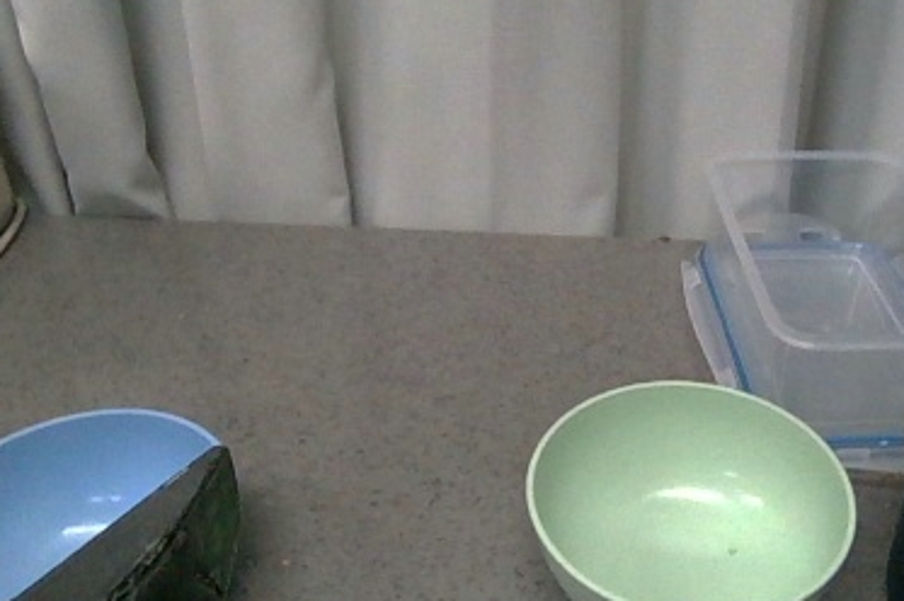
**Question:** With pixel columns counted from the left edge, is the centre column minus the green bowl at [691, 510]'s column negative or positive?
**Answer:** negative

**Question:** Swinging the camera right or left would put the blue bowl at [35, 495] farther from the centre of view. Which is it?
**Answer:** right

